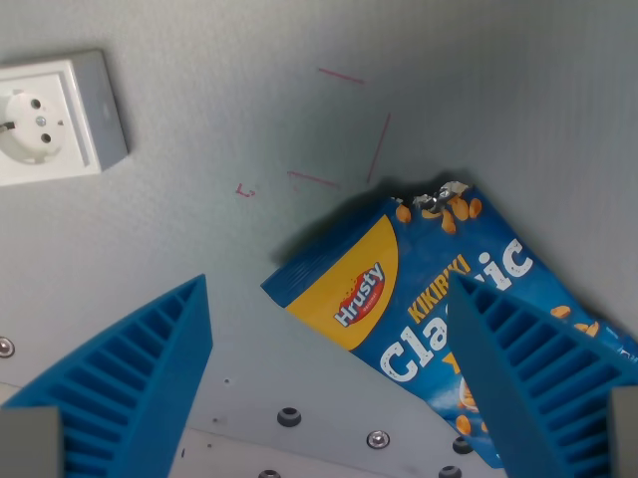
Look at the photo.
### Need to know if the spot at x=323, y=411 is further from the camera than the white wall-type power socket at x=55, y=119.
yep

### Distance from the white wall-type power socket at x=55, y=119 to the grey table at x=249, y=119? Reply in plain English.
Around 108 mm.

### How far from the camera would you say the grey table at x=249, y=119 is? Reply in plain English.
That's 368 mm.

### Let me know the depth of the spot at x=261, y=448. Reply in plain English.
Its depth is about 468 mm.

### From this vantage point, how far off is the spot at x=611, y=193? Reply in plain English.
I'd estimate 387 mm.

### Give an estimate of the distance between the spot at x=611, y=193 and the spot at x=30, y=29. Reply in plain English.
My estimate is 364 mm.

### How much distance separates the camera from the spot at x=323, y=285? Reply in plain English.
Estimated at 371 mm.

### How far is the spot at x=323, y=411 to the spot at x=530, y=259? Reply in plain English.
The distance is about 195 mm.

